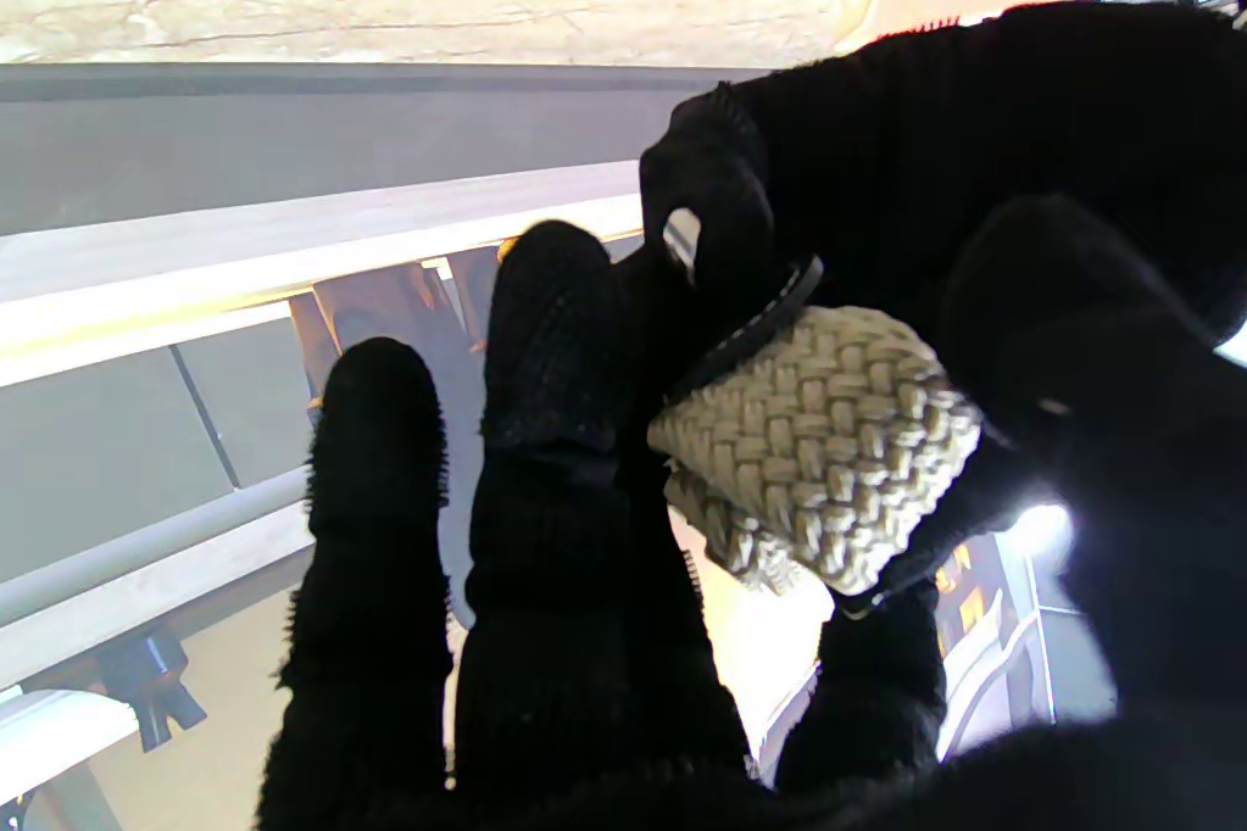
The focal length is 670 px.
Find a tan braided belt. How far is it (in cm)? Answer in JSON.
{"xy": [818, 446], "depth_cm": 9.9}
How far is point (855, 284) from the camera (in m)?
0.153
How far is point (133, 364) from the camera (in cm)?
34.8
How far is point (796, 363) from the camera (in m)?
0.103
